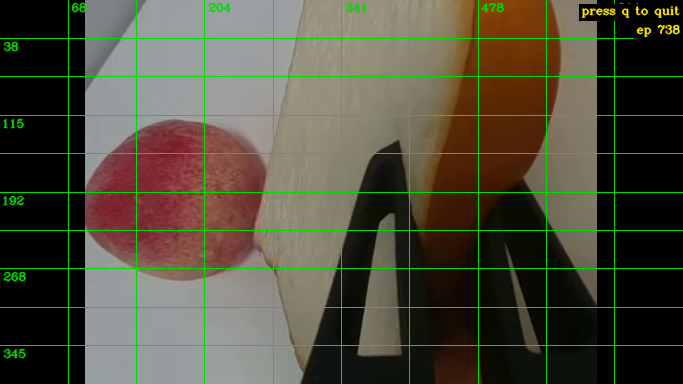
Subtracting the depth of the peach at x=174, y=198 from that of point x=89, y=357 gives 157 millimeters.
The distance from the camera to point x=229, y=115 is 349 millimeters.
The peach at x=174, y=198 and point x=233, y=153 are 35 millimeters apart.
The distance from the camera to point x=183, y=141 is 286 millimeters.
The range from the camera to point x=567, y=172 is 212 millimeters.
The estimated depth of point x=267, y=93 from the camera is 330 millimeters.
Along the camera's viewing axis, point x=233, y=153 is 294 millimeters out.
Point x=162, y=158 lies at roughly 281 millimeters from the camera.
